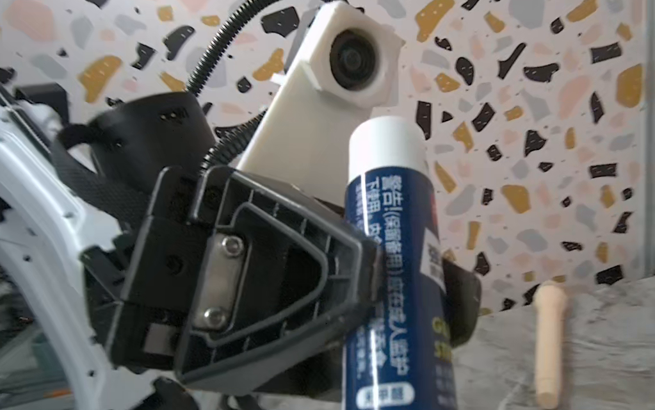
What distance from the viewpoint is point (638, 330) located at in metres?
0.552

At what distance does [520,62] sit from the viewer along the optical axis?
0.667 meters

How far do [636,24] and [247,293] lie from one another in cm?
78.0

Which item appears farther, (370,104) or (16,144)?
(16,144)

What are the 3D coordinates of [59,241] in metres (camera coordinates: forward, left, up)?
(0.323, 0.173, -0.023)

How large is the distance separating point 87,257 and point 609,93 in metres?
0.749

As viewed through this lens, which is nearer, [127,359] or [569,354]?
[127,359]

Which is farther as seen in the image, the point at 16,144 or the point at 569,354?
the point at 569,354

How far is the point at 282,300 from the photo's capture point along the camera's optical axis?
148 mm

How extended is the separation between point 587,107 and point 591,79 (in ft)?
0.142

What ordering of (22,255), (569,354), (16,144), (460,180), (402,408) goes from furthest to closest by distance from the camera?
1. (460,180)
2. (569,354)
3. (22,255)
4. (16,144)
5. (402,408)

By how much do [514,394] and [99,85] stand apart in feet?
2.330

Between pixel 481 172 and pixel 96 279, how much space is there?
0.590 metres

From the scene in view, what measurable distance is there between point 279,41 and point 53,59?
318 millimetres

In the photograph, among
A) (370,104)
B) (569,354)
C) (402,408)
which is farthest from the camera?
(569,354)

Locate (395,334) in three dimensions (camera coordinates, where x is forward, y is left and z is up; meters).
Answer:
(0.089, -0.015, -0.025)

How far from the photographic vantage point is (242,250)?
0.149m

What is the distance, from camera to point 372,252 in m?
0.093

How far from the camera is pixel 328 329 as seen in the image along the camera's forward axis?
0.315 feet

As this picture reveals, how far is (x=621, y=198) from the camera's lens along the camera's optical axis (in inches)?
27.49

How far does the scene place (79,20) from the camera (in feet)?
2.263

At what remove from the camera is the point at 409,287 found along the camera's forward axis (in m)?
0.094

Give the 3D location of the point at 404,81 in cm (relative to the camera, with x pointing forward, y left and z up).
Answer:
(68.9, -12.8, 18.6)
